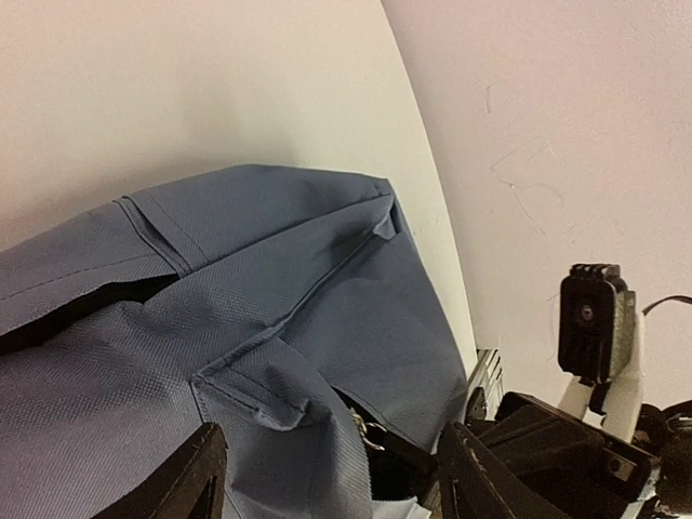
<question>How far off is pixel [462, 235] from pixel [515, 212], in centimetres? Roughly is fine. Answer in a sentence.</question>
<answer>The distance of pixel [515, 212] from pixel [462, 235] is about 10 centimetres.</answer>
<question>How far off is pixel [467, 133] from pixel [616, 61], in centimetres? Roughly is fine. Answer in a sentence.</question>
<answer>The distance of pixel [616, 61] from pixel [467, 133] is about 28 centimetres.</answer>
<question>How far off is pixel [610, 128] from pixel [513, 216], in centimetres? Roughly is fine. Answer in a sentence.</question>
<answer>The distance of pixel [513, 216] from pixel [610, 128] is about 22 centimetres.</answer>
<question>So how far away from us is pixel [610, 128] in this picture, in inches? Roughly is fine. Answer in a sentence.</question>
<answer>The camera sees pixel [610, 128] at a depth of 17 inches.</answer>
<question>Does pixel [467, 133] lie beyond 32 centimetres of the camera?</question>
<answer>Yes</answer>
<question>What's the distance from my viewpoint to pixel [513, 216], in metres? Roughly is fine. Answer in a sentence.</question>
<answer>Seen from the camera, pixel [513, 216] lies at a depth of 0.56 metres.</answer>
